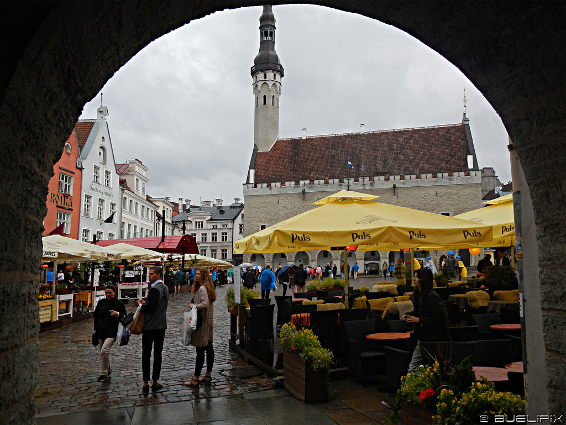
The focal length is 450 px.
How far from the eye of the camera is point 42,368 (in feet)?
24.0

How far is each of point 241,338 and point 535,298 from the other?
6370 mm

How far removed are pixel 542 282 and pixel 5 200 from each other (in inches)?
113

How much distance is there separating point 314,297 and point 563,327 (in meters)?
10.1

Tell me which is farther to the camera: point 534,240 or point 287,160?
point 287,160

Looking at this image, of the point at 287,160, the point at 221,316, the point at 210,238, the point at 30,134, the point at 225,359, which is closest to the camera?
the point at 30,134

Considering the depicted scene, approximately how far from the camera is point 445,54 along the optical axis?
3.08 m

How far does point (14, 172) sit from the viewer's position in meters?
2.05

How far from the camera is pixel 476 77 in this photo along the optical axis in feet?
9.87

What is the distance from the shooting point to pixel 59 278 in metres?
18.6

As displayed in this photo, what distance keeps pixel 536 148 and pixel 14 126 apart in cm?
282

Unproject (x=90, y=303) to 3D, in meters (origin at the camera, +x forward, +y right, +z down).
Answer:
(15.57, -6.72, 3.16)

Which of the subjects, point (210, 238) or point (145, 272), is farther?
point (210, 238)

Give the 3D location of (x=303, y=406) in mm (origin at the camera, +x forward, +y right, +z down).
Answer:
(5102, 231, 2217)

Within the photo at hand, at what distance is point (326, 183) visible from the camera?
47.9m

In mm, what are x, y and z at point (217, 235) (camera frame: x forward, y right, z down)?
(67000, -9831, 3484)

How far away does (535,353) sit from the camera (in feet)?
9.05

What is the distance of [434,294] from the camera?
498 cm

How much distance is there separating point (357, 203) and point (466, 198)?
39.2m

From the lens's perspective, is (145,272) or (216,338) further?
(145,272)

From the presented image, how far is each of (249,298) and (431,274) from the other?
5.00 metres

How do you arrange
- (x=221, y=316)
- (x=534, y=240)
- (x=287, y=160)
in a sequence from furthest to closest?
(x=287, y=160) → (x=221, y=316) → (x=534, y=240)

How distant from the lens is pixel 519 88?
8.95 ft
